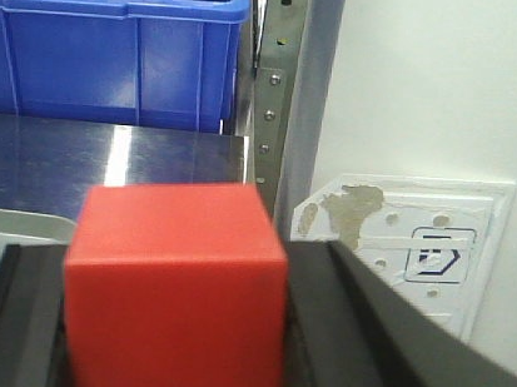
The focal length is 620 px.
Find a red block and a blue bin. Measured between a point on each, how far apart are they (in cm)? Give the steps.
Red block: pixel (177, 268), depth ~ 9.0 cm
Blue bin: pixel (132, 46), depth ~ 61.5 cm
Gap across the image ~ 10.1 cm
Depth gap = 61.5 - 9.0 = 52.5 cm
Distance = sqrt(gap across the image**2 + depth gap**2) = sqrt(10.1**2 + 52.5**2) = 53.5 cm
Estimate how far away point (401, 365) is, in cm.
7.5
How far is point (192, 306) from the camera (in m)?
0.092
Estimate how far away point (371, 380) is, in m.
0.082
